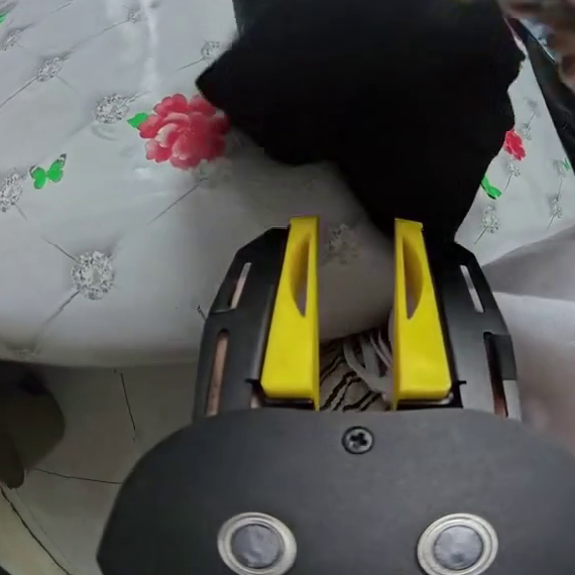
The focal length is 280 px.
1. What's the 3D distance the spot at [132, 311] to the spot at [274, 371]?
15.5 cm
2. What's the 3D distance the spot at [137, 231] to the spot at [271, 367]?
16.7 cm
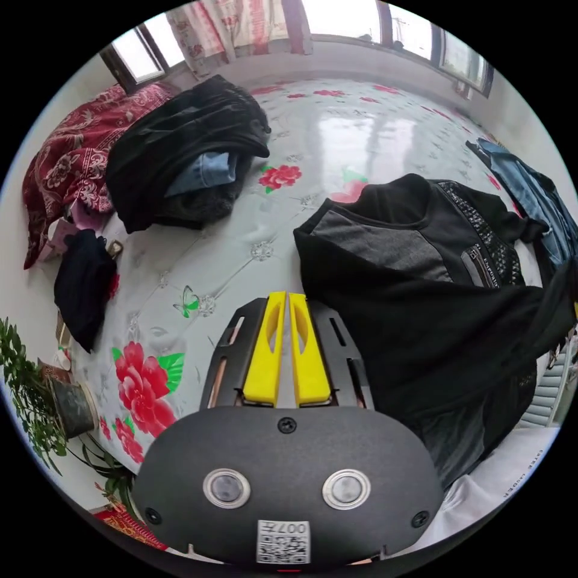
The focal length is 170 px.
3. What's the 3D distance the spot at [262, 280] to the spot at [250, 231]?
8.8 cm
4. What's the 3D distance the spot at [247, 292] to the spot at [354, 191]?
24.5 cm
